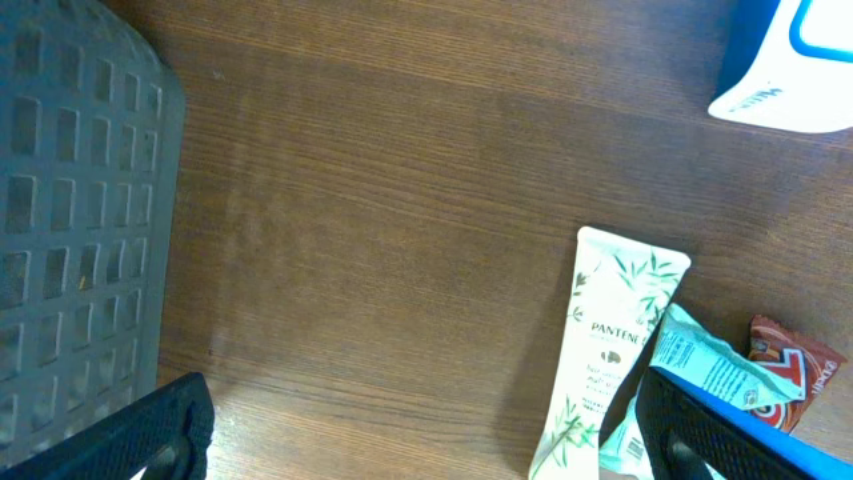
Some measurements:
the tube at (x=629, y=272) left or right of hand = right
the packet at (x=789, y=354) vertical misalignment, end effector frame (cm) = down: 12.4
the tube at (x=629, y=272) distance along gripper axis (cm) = 18.5
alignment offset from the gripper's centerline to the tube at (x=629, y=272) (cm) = right: 13.8, down: 7.7
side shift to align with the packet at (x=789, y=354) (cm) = right: 24.6
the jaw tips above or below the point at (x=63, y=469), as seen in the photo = above
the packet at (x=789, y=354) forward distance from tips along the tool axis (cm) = 15.7
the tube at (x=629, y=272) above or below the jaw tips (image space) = above
